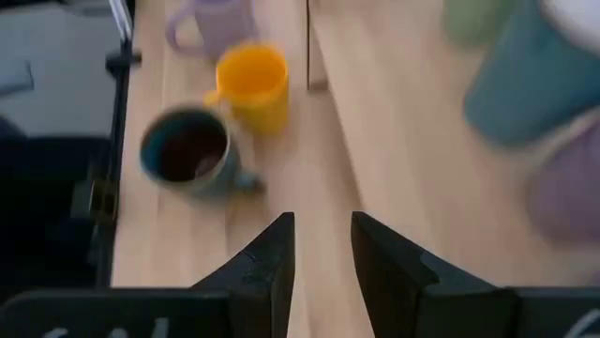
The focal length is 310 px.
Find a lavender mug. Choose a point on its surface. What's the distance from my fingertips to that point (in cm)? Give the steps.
Where the fingertips would meet: pixel (327, 223), depth ≈ 10.9 cm
Lavender mug: pixel (223, 15), depth ≈ 41.6 cm
Ahead = object depth - fingertip depth = 41.6 - 10.9 = 30.7 cm
Right of the fingertips ≈ -11.2 cm
Down from the fingertips ≈ -23.2 cm
Straight-line distance = sqrt(ahead^2 + right^2 + down^2) = sqrt(30.7^2 + (-11.2)^2 + (-23.2)^2) = 40.1 cm
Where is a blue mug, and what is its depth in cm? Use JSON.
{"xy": [188, 154], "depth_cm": 38.6}
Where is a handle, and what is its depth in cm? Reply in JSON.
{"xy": [188, 50], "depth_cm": 47.2}
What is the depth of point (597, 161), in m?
0.170
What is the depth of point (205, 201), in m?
0.358
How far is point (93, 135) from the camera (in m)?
0.465
